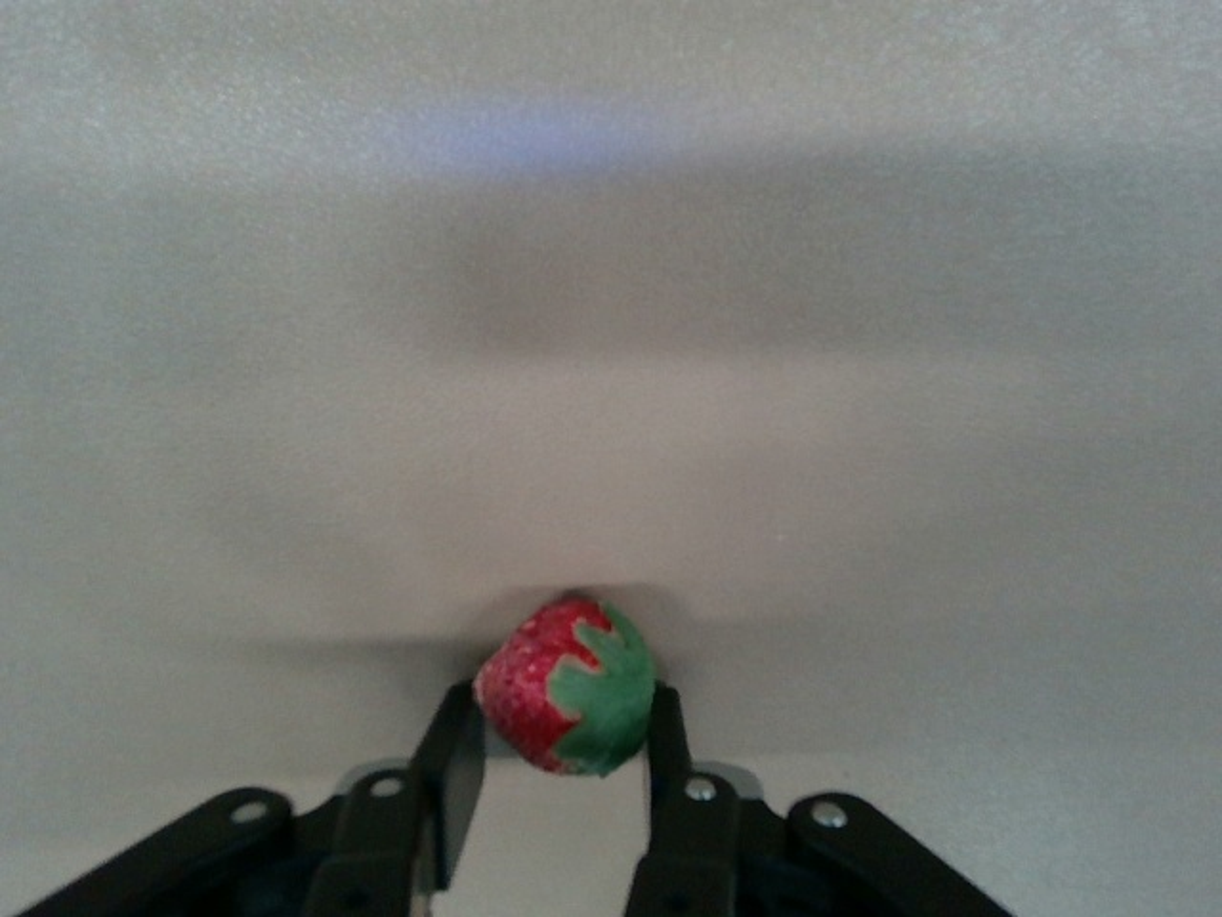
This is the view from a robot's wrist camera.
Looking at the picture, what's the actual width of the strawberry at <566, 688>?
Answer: 0.032 m
